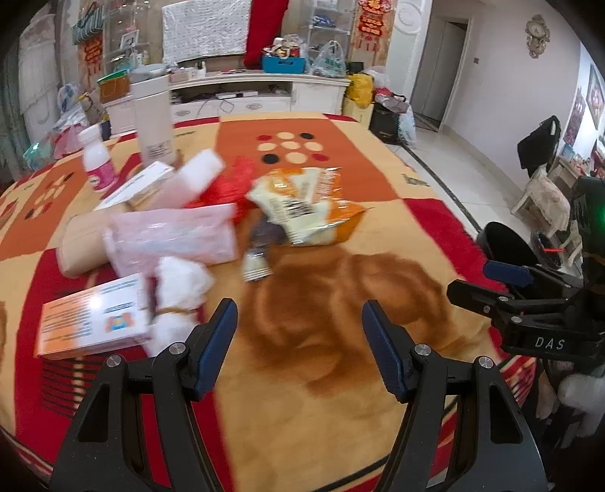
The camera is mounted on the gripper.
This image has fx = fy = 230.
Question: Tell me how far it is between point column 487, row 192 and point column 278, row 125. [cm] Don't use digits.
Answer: Two hundred seven centimetres

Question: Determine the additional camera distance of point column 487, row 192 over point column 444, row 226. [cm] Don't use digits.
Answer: One hundred twenty-seven centimetres

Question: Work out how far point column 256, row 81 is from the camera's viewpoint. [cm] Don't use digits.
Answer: One hundred forty-eight centimetres

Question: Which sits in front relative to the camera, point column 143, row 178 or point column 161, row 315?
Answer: Point column 161, row 315

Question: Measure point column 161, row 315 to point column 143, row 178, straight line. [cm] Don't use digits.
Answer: Twenty-two centimetres

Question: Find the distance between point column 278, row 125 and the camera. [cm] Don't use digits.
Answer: Forty-five centimetres

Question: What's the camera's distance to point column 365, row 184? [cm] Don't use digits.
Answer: Thirty-one centimetres

